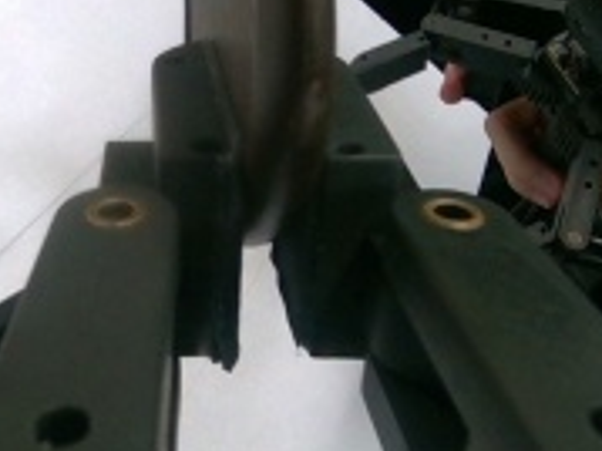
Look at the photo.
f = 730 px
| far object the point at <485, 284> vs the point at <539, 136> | the point at <539, 136> |
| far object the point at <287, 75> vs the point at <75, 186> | the point at <75, 186> |
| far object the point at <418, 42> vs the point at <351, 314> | the point at <418, 42> |
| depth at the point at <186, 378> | 295 mm |
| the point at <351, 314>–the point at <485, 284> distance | 24 mm |
